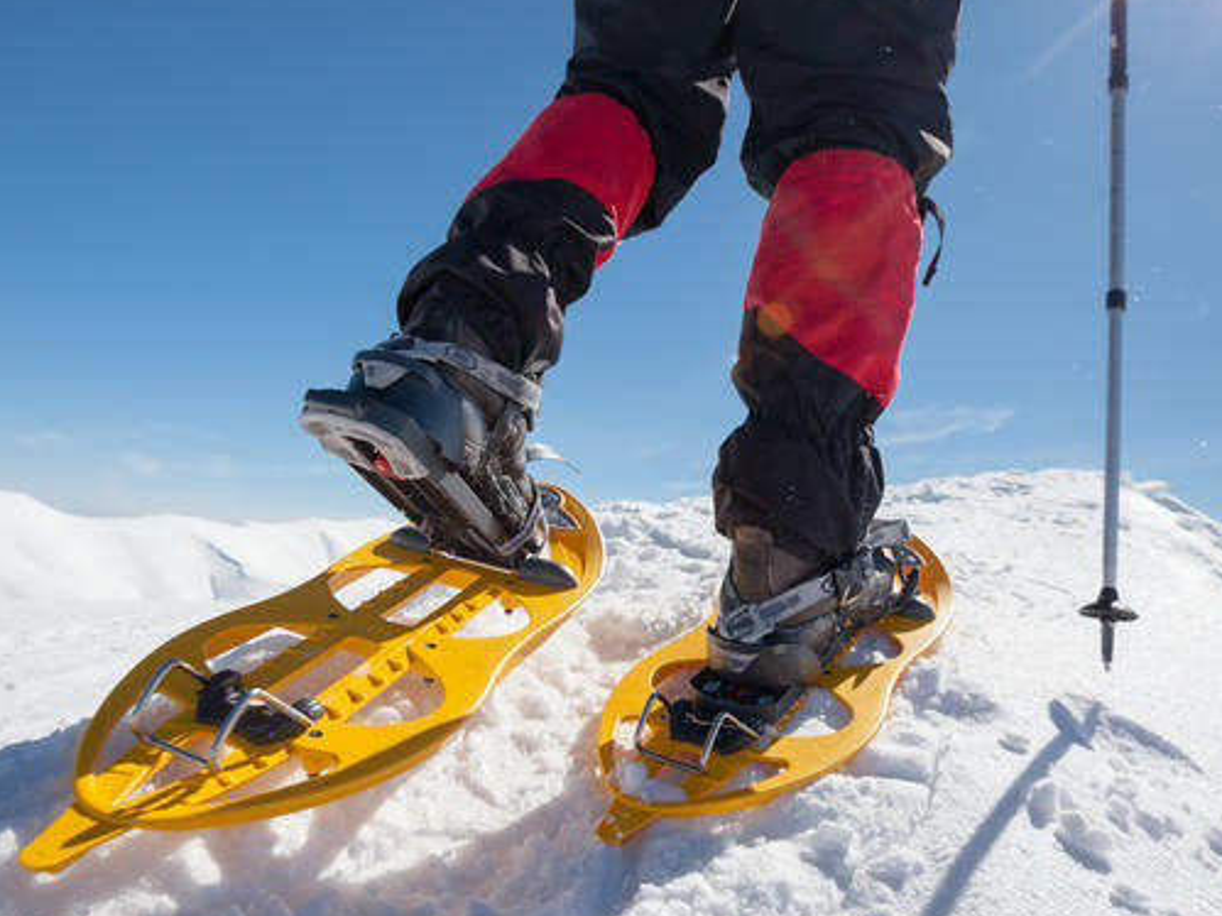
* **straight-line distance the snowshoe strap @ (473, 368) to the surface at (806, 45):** 34.6 centimetres
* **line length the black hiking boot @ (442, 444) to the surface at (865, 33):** 43.0 centimetres
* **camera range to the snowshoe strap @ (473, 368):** 66.3 centimetres
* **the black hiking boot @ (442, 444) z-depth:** 65.3 centimetres
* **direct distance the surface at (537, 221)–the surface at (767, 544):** 30.6 centimetres
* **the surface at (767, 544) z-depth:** 69.2 centimetres
